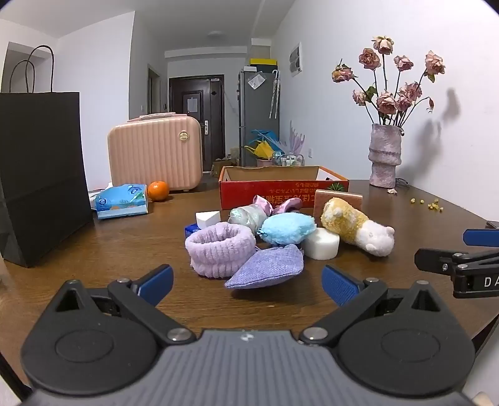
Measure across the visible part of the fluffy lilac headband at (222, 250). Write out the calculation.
Real size ≈ 9.5 cm
Edges: (191, 263), (254, 238)
Size in the image = √((254 − 191)² + (263 − 238)²) = 68 px
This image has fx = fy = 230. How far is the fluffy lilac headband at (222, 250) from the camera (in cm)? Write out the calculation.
Depth = focal length × real size / size in the image = 230 × 9.5 / 68 = 32.1 cm
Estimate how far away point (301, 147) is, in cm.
235.0
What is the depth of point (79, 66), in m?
2.072
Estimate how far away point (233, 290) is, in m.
0.288
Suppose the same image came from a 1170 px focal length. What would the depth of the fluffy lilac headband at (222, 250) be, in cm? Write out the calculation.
Depth = focal length × real size / size in the image = 1170 × 9.5 / 68 = 163.5 cm
